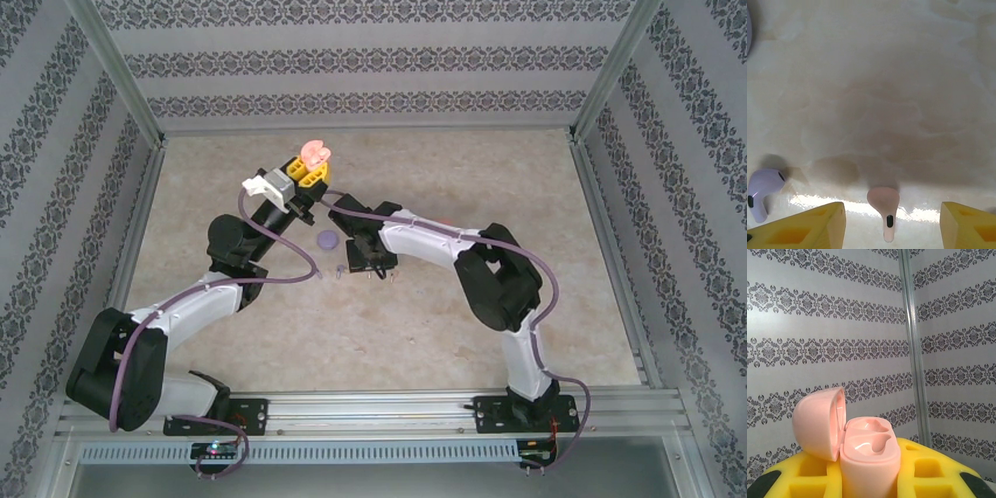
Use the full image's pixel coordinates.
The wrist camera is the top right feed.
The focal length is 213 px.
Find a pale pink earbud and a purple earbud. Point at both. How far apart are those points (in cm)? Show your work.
Pale pink earbud: at (885, 208), depth ≈ 10.5 cm
Purple earbud: at (763, 188), depth ≈ 10.4 cm
Difference across the image ≈ 6.1 cm
Depth difference = 10.5 − 10.4 = 0.1 cm
Total distance = √(difference across the image² + depth difference²) = √(6.1² + 0.1²) = 6.1 cm
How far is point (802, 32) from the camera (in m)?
0.10
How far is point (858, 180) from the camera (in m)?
0.11
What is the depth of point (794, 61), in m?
0.10
